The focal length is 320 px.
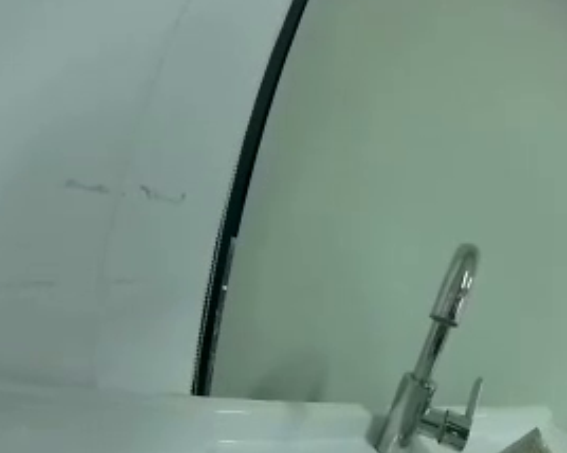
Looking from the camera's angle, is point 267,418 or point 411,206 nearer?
point 267,418

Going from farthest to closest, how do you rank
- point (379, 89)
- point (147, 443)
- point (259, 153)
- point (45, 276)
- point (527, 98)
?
point (527, 98) > point (379, 89) > point (259, 153) > point (45, 276) > point (147, 443)

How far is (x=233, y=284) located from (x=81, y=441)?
0.28 metres

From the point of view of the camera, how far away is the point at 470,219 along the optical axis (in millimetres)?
605

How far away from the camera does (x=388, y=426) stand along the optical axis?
312 millimetres

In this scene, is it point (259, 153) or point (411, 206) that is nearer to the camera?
point (259, 153)

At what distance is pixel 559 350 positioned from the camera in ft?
2.33

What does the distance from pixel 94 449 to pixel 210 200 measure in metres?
0.26

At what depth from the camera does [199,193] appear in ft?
1.05

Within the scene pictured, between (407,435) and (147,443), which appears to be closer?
(147,443)

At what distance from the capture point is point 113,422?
0.26m

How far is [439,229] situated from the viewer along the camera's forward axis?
578mm

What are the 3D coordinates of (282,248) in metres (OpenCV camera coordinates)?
(-0.002, 0.033, 0.493)

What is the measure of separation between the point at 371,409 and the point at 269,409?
144 mm

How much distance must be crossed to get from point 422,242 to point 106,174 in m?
0.50

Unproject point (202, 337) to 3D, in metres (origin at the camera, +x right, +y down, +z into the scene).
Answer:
(-0.122, 0.154, 0.444)

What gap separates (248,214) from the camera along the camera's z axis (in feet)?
1.59

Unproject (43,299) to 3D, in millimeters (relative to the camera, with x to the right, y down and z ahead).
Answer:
(-235, 52, 280)

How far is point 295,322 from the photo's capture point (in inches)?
19.17

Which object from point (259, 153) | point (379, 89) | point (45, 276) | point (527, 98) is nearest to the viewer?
point (45, 276)

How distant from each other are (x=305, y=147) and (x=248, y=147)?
0.282 ft

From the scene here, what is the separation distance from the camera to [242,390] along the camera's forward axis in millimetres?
454

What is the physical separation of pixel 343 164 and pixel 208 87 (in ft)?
0.86
